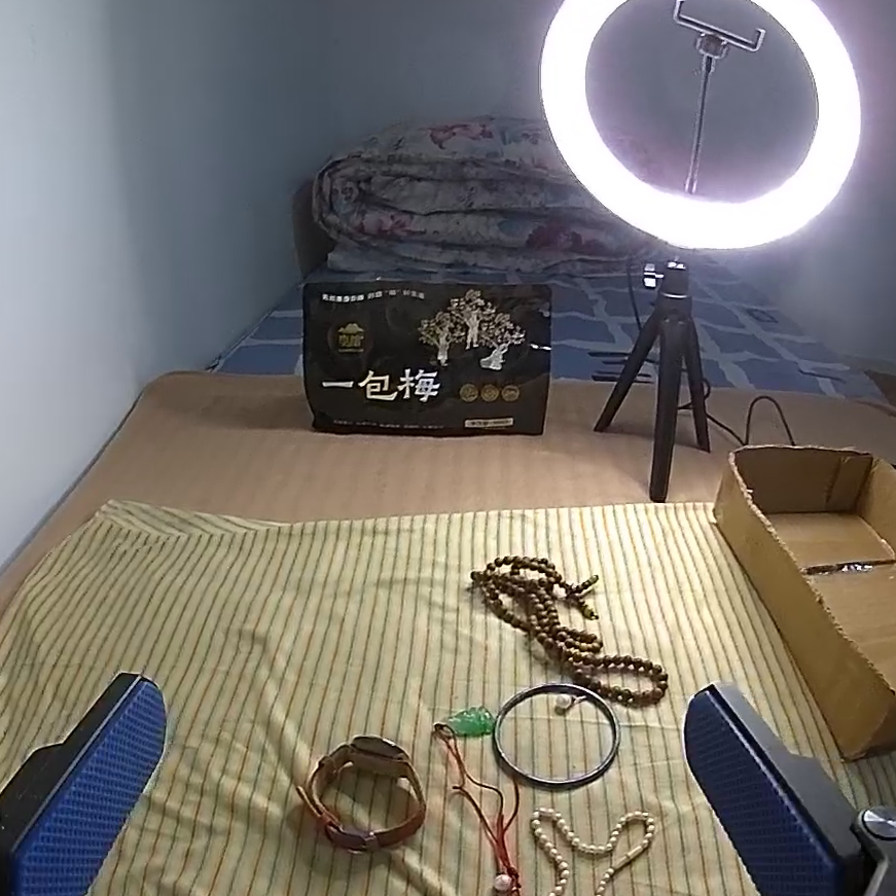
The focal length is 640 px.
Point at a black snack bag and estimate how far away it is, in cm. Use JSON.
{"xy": [429, 359], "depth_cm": 59.3}
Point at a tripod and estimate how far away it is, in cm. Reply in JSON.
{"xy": [699, 113], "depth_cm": 39.4}
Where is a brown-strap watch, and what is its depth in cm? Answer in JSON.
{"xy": [366, 790], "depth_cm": 30.7}
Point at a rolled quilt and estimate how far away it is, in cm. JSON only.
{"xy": [448, 194], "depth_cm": 115.9}
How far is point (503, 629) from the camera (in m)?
0.403
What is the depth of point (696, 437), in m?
0.625
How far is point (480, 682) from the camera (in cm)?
36.5
